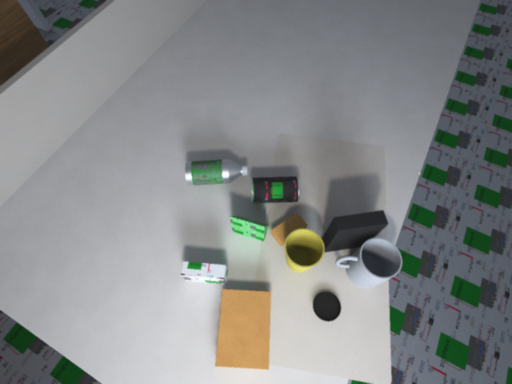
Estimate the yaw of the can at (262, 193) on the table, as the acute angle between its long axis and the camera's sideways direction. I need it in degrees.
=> 2
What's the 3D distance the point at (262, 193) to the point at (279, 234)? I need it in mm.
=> 108
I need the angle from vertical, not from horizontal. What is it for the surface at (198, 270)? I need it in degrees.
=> 90
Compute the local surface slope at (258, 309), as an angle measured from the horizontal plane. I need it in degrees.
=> 0
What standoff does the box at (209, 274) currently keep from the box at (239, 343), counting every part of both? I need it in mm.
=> 16
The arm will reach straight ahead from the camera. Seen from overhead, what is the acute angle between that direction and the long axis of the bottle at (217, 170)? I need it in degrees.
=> 87
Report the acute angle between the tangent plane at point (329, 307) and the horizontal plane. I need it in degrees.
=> 0
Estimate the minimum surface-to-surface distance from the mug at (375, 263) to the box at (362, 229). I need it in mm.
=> 13
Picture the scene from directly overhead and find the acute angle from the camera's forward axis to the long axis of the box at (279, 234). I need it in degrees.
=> 55
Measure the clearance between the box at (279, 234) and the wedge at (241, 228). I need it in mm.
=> 11
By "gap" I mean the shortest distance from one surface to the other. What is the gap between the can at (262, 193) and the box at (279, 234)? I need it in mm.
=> 29
